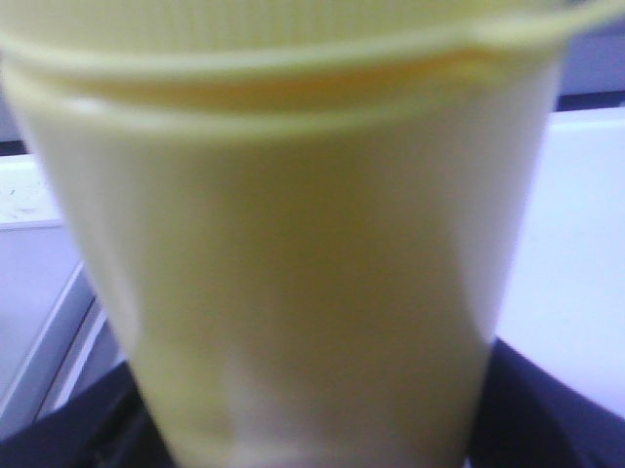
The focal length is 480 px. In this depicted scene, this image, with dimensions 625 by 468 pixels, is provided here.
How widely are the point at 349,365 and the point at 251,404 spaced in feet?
0.06

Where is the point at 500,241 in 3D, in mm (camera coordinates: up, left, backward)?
(-9, -91, -232)

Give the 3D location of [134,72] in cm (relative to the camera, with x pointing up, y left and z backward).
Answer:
(4.6, 5.3, -14.7)

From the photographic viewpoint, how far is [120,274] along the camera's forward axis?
0.287 feet

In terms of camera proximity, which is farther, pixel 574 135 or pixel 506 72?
pixel 574 135

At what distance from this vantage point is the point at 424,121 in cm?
16.9

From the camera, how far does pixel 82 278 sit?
19.3cm

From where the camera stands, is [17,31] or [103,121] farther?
[17,31]

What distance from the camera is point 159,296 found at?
0.07 meters

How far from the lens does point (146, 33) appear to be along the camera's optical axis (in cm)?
16.4

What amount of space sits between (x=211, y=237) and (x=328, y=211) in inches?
0.99

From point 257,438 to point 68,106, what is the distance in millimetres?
146

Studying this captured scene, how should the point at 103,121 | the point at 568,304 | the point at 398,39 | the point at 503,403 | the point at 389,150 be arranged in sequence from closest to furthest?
1. the point at 503,403
2. the point at 389,150
3. the point at 103,121
4. the point at 568,304
5. the point at 398,39

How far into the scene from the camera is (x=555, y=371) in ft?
0.58

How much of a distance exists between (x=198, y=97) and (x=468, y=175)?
0.593ft

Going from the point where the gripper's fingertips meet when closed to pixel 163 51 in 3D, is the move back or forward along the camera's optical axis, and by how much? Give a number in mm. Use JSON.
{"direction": "forward", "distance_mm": 35}

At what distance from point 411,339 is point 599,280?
156 millimetres

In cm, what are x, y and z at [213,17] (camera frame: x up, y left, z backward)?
(7.4, 3.4, -17.3)

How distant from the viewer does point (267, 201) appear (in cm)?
8.1

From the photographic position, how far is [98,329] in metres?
0.19

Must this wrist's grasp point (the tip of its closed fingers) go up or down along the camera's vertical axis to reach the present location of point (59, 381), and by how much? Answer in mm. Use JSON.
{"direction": "down", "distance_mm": 24}

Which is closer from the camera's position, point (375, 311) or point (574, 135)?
point (375, 311)

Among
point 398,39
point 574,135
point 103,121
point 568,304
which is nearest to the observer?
point 103,121

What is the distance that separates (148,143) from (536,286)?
16.8 centimetres

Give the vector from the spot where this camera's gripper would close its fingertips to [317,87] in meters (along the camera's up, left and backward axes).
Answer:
(0.069, 0.001, -0.016)

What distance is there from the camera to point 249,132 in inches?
4.15

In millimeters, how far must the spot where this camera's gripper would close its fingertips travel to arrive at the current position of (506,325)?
108
